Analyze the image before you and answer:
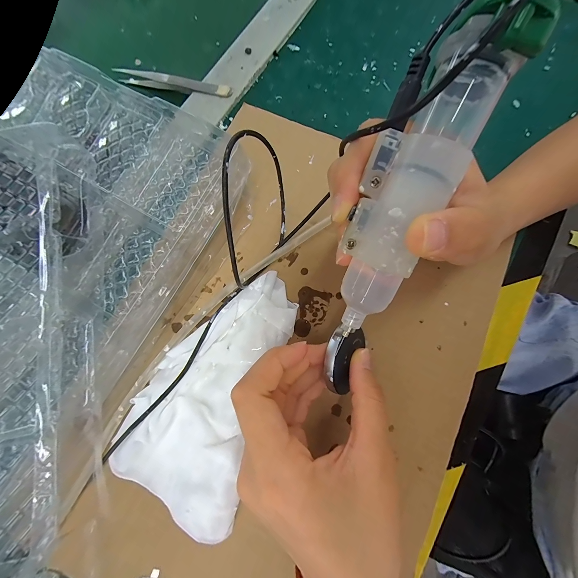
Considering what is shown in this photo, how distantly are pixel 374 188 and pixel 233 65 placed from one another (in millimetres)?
236

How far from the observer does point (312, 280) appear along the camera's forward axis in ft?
0.660

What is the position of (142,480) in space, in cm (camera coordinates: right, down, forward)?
(-9.4, 12.3, 16.4)

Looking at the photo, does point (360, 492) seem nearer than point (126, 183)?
Yes

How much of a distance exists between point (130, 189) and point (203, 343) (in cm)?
12.5

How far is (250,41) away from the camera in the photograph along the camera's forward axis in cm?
25.1

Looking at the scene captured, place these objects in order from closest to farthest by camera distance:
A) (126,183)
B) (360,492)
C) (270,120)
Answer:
(360,492)
(126,183)
(270,120)

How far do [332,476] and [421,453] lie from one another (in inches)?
3.95

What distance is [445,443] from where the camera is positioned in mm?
177

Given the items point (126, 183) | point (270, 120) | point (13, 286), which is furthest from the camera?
point (270, 120)

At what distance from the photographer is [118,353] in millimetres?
184

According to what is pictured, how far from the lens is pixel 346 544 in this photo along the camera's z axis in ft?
0.339

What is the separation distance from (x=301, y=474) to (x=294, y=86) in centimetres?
30.7

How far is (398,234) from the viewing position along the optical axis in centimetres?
10.7

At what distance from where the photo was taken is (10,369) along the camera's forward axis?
0.148 meters

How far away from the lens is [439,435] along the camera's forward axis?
17.7cm

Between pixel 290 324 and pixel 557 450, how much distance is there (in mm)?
319

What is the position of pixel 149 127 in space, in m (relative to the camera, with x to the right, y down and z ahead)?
(-0.105, -0.122, 0.193)

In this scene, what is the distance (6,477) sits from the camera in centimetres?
13.6

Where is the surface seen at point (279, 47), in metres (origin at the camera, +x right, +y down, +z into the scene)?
(-0.009, -0.241, 0.255)

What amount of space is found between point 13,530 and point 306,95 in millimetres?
363

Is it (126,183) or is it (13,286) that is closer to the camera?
(13,286)

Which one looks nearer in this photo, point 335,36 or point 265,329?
point 265,329
